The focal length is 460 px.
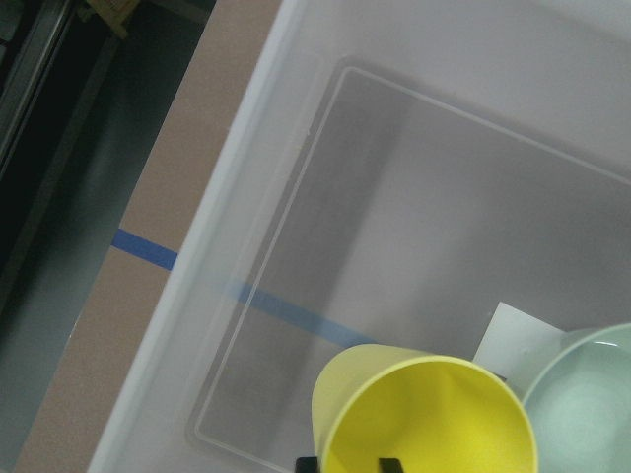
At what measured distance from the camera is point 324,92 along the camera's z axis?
0.241 meters

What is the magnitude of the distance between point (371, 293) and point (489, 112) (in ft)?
0.370

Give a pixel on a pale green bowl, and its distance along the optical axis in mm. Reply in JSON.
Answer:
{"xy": [592, 413], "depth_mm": 237}

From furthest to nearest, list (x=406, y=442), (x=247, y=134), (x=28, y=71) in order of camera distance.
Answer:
(x=28, y=71) > (x=406, y=442) > (x=247, y=134)

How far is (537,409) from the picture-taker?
0.778 ft

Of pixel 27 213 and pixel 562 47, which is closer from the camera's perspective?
pixel 562 47

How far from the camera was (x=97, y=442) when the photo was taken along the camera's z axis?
23.9 cm

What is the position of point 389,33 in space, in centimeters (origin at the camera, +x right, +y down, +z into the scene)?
(3.8, -10.6, 23.7)

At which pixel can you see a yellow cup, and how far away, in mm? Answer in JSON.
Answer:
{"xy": [423, 413], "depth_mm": 213}

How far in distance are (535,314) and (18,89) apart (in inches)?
41.21

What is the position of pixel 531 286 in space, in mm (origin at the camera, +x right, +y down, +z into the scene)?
(112, 25, 239)

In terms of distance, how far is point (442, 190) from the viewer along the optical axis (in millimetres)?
240

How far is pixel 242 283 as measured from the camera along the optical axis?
23.9 centimetres

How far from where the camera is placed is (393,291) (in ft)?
0.785

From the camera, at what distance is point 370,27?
235 millimetres

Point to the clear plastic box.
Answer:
(227, 176)

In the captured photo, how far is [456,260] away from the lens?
0.239 m

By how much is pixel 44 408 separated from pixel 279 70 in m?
0.214

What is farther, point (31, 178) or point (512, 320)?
point (31, 178)

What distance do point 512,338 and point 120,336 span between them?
20.4 cm
